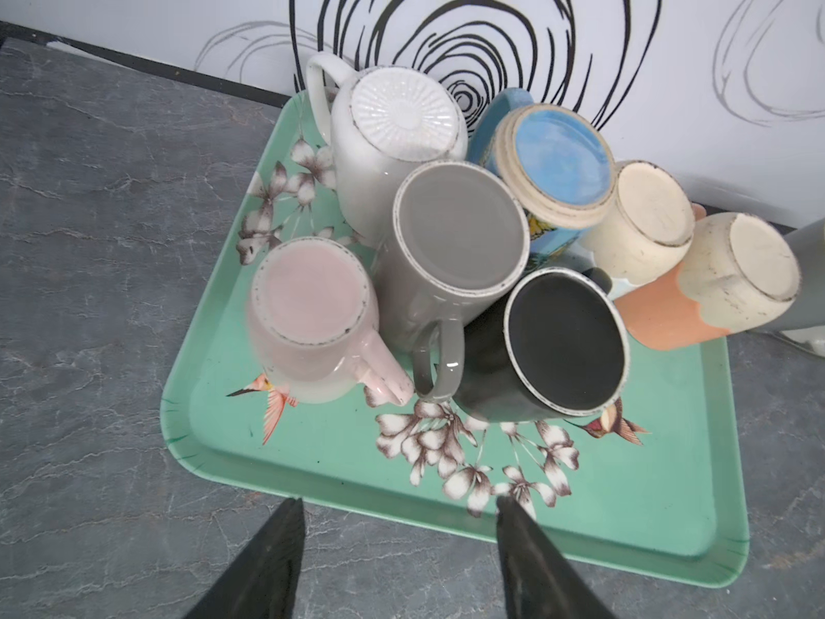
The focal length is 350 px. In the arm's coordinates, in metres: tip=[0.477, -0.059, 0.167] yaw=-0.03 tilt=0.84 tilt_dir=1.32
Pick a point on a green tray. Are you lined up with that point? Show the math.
Green tray: pixel (654, 517)
Going straight down, the gripper lands at: (348, 470)
Offset right in the picture ≈ 0.247 m
Offset up in the picture ≈ -0.037 m
Picture right, in the arm's axes = (cos(yaw), sin(yaw)) = (cos(-0.03), sin(-0.03)) = (1.000, -0.030)
Picture up, in the arm's axes = (-sin(yaw), cos(yaw)) = (0.030, 1.000)
Move = offset right × picture right + offset up × picture up = 0.247 × (1.000, -0.030) + (-0.037) × (0.030, 1.000) = (0.246, -0.044) m
Goal = tip + move = (0.477, -0.059) + (0.246, -0.044) = (0.723, -0.103) m
Distance to move = √(0.246² + (-0.044)²) = 0.250 m
Lined up (within 0.02 m)? 0.250 ≥ 0.02, so no
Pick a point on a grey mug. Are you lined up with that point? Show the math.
Grey mug: pixel (451, 256)
Going straight down, the gripper lands at: (348, 470)
Offset right in the picture ≈ 0.035 m
Offset up in the picture ≈ 0.097 m
Picture right, in the arm's axes = (cos(yaw), sin(yaw)) = (cos(-0.03), sin(-0.03)) = (1.000, -0.030)
Picture up, in the arm's axes = (-sin(yaw), cos(yaw)) = (0.030, 1.000)
Move = offset right × picture right + offset up × picture up = 0.035 × (1.000, -0.030) + 0.097 × (0.030, 1.000) = (0.038, 0.096) m
Goal = tip + move = (0.477, -0.059) + (0.038, 0.096) = (0.515, 0.037) m
Distance to move = √(0.038² + 0.096²) = 0.103 m
Lined up (within 0.02 m)? 0.103 ≥ 0.02, so no
